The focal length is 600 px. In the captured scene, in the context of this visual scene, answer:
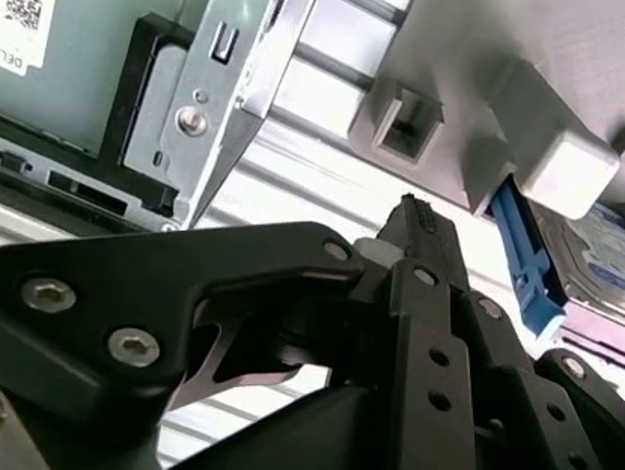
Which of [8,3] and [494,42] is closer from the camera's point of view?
[8,3]

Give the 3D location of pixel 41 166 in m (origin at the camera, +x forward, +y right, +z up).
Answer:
(0.209, -0.089, 0.022)

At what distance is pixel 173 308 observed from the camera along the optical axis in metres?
0.09

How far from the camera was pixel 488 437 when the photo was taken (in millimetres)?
89

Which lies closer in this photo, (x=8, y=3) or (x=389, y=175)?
(x=8, y=3)

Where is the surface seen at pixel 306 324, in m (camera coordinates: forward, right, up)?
(0.109, -0.001, -0.017)

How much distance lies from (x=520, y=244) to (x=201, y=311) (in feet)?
0.70

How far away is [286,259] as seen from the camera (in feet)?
0.35

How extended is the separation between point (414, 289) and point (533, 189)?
0.404 feet

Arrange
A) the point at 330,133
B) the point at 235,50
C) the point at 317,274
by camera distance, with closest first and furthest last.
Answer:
the point at 317,274, the point at 235,50, the point at 330,133

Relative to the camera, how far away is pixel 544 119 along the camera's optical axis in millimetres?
232

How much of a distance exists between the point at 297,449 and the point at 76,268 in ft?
0.13

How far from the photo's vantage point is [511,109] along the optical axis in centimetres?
29.4

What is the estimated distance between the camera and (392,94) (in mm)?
318

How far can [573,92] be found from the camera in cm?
32.8

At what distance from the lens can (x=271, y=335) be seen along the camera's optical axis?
0.358ft

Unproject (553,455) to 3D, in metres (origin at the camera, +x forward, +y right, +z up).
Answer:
(0.078, 0.033, -0.031)

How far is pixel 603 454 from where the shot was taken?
0.320ft

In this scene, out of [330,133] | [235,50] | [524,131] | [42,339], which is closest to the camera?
[42,339]

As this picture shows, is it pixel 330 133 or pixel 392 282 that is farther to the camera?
pixel 330 133

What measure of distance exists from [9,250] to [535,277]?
204mm

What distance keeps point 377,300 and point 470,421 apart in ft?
0.12

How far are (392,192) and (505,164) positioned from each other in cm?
8.1
